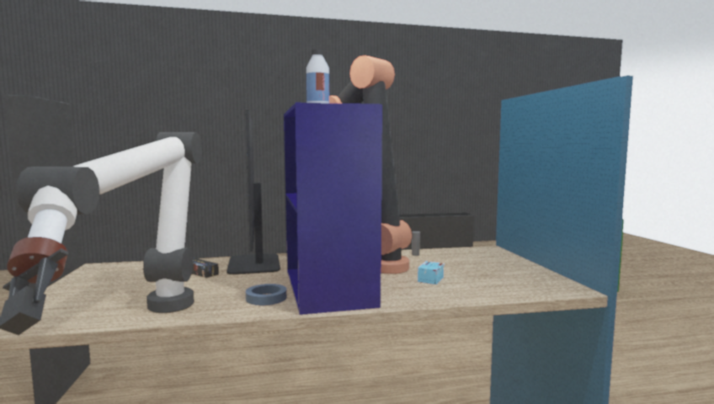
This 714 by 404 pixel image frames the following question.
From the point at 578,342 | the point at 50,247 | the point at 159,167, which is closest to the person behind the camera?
the point at 50,247

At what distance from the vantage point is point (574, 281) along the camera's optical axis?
1.32 metres

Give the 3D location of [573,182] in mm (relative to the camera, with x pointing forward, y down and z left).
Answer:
(1317, -59, -642)

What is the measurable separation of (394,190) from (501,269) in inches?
17.18

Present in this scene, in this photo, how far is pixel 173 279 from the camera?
1.09 metres

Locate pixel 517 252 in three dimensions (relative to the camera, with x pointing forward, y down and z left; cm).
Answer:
(163.8, 18.8, -59.1)

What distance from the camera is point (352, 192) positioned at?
1.05 m

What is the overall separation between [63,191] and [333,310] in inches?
24.27

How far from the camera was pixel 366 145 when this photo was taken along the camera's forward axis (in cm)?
104.8

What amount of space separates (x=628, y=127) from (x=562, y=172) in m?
0.26

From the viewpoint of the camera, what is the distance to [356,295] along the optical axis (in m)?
1.09

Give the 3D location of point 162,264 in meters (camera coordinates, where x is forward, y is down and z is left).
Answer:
(1.070, 0.151, 0.469)

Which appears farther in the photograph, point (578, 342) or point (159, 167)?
point (578, 342)

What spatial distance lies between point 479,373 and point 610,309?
1265mm

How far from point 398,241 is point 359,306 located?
14.02 inches

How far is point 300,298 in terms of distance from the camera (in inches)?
41.59

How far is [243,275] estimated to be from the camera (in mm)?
1385

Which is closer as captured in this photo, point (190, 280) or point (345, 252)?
point (345, 252)

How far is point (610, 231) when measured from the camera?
46.36 inches

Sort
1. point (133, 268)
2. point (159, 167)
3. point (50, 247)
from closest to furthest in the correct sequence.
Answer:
point (50, 247) → point (159, 167) → point (133, 268)

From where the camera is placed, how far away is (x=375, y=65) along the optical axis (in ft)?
4.48

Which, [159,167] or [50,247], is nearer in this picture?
[50,247]

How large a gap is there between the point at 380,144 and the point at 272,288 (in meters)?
0.49
